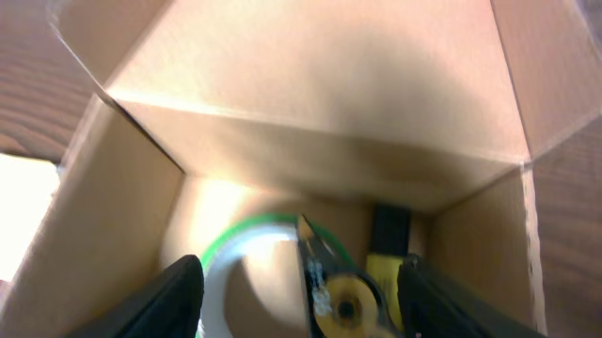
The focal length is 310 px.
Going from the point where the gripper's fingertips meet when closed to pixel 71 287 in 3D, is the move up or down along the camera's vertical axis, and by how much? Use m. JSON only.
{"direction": "down", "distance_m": 0.020}

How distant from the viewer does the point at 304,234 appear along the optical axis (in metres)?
0.149

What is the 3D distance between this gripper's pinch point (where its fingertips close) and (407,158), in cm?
7.8

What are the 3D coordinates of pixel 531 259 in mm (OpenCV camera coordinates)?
(85, 34, 110)

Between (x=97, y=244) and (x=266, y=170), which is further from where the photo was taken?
(x=266, y=170)

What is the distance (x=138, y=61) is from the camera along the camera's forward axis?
0.147 m

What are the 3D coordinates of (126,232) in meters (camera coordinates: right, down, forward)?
(-0.096, 0.036, 0.170)

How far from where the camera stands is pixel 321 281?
137 millimetres

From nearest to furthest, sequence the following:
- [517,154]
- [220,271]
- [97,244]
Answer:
[517,154] < [97,244] < [220,271]

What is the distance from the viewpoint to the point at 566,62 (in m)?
0.116

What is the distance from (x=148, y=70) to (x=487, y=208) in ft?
0.567

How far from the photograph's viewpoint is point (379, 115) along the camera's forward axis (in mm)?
134

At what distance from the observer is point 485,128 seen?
0.130 m

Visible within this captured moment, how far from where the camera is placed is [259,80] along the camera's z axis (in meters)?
0.144

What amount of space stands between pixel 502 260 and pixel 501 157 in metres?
0.042

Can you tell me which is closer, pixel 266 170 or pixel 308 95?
pixel 308 95

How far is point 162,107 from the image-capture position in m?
0.139

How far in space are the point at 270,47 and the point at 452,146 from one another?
9.8 centimetres

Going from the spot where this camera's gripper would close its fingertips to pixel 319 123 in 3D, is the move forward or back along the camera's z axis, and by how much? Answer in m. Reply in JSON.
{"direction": "forward", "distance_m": 0.036}

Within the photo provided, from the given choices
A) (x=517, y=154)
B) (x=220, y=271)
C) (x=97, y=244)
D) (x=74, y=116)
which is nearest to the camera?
(x=517, y=154)

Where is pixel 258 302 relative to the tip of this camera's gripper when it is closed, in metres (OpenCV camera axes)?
(-0.026, 0.053, 0.102)

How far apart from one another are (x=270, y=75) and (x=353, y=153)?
0.054 meters

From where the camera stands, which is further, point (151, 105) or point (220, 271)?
point (220, 271)

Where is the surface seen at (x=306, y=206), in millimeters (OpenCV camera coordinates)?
(6, 27, 218)

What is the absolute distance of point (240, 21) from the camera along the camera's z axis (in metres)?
0.164

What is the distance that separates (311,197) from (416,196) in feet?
0.237
